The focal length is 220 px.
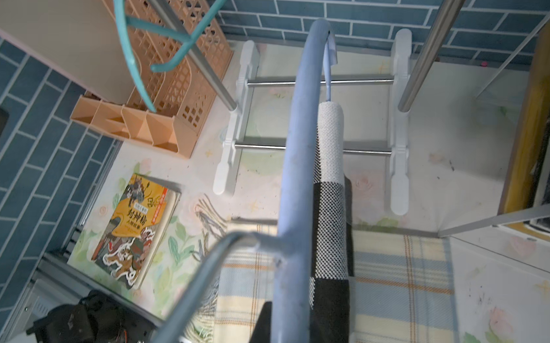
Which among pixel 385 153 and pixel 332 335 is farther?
pixel 385 153

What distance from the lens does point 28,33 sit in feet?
1.444

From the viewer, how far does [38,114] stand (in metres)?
0.547

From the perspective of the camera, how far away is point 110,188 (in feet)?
2.043

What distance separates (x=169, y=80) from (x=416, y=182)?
61.5 centimetres

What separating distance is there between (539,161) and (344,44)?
0.478 metres

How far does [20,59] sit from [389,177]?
817mm

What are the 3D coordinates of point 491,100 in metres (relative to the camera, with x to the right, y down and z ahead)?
(0.454, -0.139, 0.456)

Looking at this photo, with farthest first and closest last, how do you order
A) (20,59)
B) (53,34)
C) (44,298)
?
(44,298) > (20,59) > (53,34)

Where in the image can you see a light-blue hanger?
(298, 184)

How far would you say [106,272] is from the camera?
54.4 cm

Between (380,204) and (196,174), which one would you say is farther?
(196,174)

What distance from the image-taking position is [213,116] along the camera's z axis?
61.1 cm

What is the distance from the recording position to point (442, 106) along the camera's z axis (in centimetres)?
47.7

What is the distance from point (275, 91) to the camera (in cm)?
59.1

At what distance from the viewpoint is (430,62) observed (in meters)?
0.322

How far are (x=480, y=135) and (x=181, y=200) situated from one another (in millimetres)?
677

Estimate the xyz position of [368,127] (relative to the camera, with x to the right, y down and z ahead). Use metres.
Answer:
(0.214, -0.092, 0.503)
